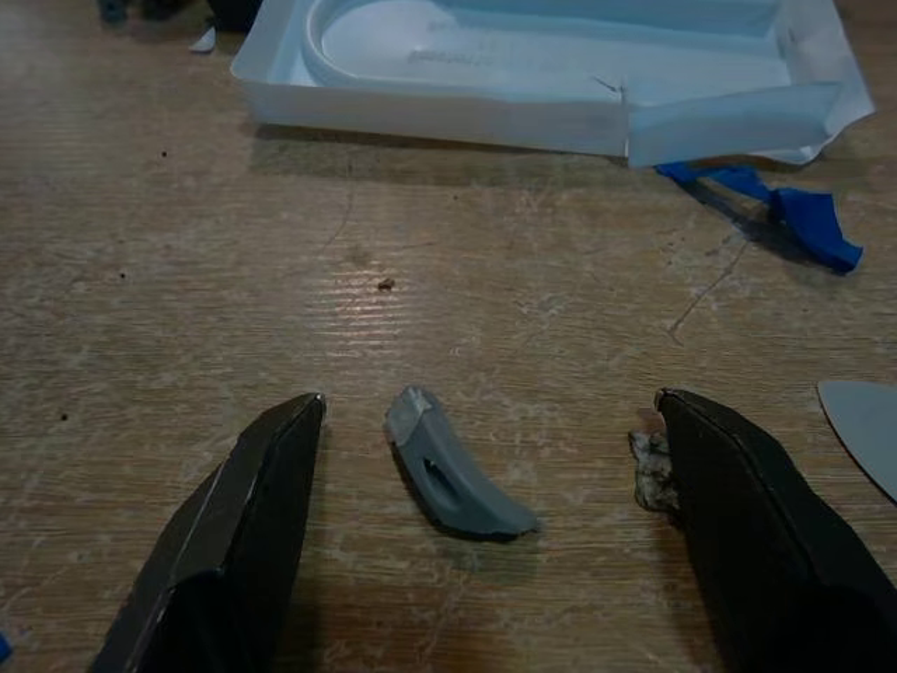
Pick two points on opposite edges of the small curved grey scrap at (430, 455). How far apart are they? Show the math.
Real size ≈ 3.1 cm
Edge pixels: (389, 406), (502, 540)
Size in pixels = √((502 − 389)² + (540 − 406)²) = 175 px
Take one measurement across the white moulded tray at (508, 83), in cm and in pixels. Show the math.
Real size ≈ 17.3 cm
Edge pixels: (243, 83), (864, 83)
Size in pixels = 864 − 243 = 621 px
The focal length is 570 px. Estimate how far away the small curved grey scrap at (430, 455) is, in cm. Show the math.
Depth = focal length × real size / size in pixels = 570 × 3.1 / 175 = 10.1 cm
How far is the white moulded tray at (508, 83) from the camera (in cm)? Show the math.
Depth = focal length × real size / size in pixels = 570 × 17.3 / 621 = 15.9 cm
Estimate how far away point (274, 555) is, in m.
0.078
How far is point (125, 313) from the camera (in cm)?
12.9
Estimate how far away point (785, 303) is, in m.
0.138
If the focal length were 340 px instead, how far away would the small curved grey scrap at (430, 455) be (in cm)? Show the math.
Depth = focal length × real size / size in pixels = 340 × 3.1 / 175 = 6.0 cm
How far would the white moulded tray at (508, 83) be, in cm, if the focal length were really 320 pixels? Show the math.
Depth = focal length × real size / size in pixels = 320 × 17.3 / 621 = 8.9 cm
